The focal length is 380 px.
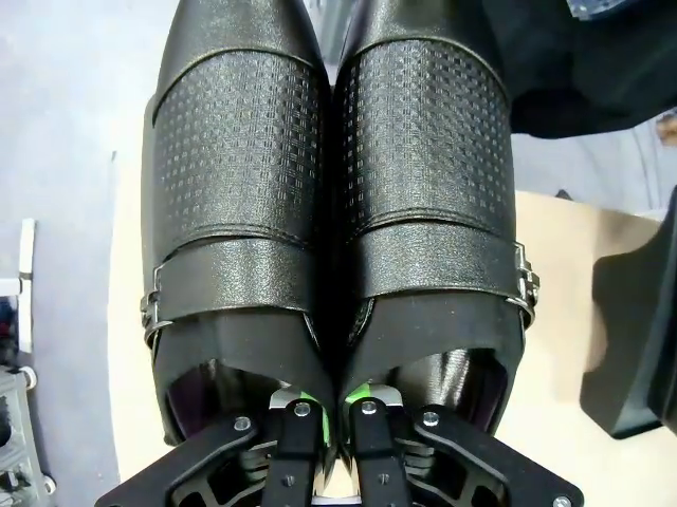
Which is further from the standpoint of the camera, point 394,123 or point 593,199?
point 593,199

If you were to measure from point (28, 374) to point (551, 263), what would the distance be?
1604 mm

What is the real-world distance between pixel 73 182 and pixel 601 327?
59.04 inches

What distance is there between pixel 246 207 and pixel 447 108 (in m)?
0.078

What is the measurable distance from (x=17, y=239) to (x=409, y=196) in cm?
157.8

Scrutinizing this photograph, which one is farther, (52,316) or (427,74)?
(52,316)

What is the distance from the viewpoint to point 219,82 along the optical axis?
0.396ft

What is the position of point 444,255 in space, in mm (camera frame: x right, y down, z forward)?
(31, -6, 116)

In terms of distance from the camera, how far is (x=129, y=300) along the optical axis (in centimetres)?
29.7

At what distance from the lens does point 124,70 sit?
1.093 meters

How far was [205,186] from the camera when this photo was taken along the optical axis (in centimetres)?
12.0

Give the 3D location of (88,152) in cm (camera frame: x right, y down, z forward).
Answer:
(-91.5, -42.8, 109.5)

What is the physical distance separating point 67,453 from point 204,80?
164.3 centimetres

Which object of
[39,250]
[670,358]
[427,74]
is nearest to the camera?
[427,74]

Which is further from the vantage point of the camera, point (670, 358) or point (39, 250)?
point (39, 250)

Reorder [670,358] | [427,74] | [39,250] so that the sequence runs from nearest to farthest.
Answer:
[427,74]
[670,358]
[39,250]

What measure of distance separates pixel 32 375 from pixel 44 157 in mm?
821

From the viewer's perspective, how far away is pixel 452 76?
0.125m

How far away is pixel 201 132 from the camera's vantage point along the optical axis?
12.1 centimetres

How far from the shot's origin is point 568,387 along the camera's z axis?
1.117 ft

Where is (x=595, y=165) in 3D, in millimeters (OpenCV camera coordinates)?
(920, -399, 1165)

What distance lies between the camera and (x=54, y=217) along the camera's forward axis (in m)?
1.083

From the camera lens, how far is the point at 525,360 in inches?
13.21
